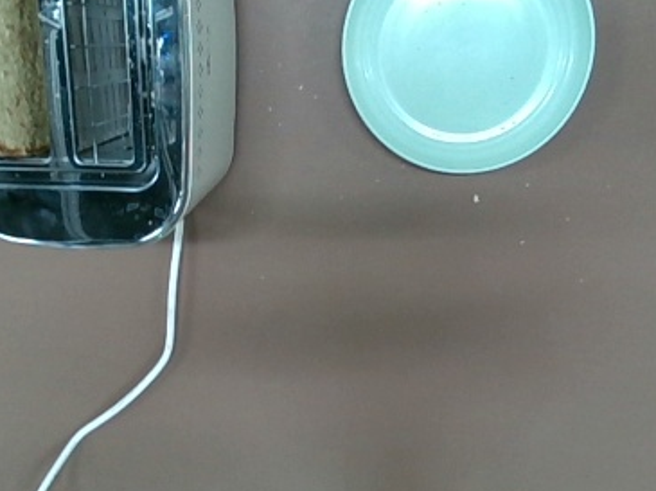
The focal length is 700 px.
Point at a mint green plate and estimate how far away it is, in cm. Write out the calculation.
Position in the image: (468, 31)
Opposite edges: (344, 43), (593, 43)
Size in the image = 593 - 344 = 249 px
Real size ~ 19.7 cm
Depth = focal length * real size / size in the image = 700 * 19.7 / 249 = 55.4 cm
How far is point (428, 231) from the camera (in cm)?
61.8
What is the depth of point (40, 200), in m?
0.433
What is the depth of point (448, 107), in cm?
57.9
